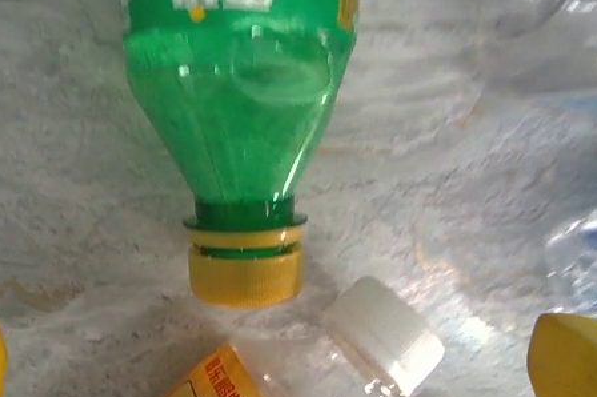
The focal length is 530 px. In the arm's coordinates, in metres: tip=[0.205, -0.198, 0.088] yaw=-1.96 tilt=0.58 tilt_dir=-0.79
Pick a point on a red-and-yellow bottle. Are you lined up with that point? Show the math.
Red-and-yellow bottle: at (381, 331)
Going straight down, the gripper lands at: (231, 308)
Offset right in the image ≈ 0.041 m
Offset up in the image ≈ -0.009 m
Image right, in the arm's axes = (cos(yaw), sin(yaw)) = (cos(-1.96), sin(-1.96)) = (-0.379, -0.925)
Image up, in the arm's axes = (-sin(yaw), cos(yaw)) = (0.925, -0.379)
Move = offset right × image right + offset up × image up = 0.041 × (-0.379, -0.925) + (-0.009) × (0.925, -0.379) = (-0.024, -0.035) m
New position = tip + move = (0.205, -0.198) + (-0.024, -0.035) = (0.181, -0.233) m
Length of the move = √((-0.024)² + (-0.035)²) = 0.042 m
Lined up (within 0.02 m)? 0.042 ≥ 0.02, so no
